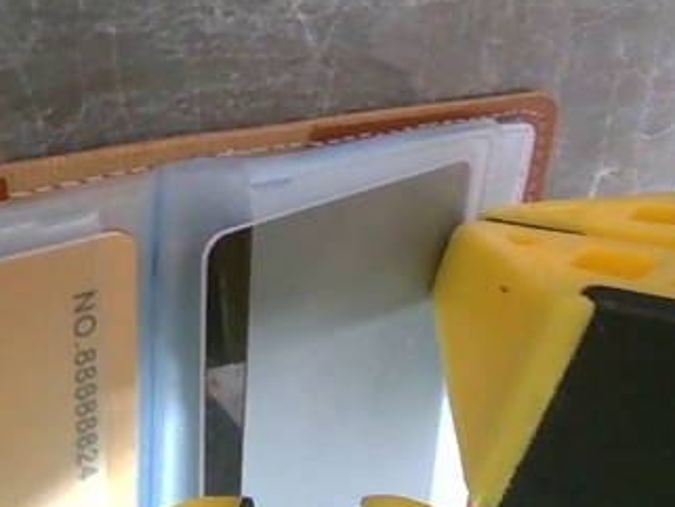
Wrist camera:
### Which is closer: the spot at pixel x=528, y=1, the spot at pixel x=663, y=484?
The spot at pixel x=663, y=484.

### What's the as-the-crow-flies distance from the spot at pixel x=173, y=287 to the spot at pixel x=524, y=9?
77 millimeters.

### The spot at pixel x=85, y=158 — depth?
91 millimeters.

### Depth of the spot at pixel x=503, y=236 from the viewer?
122 millimeters.

### Which is the more faraway one, the spot at pixel x=173, y=287 or the spot at pixel x=524, y=9?
The spot at pixel x=524, y=9.

### Report the depth value at the spot at pixel x=45, y=327.
86 millimeters.

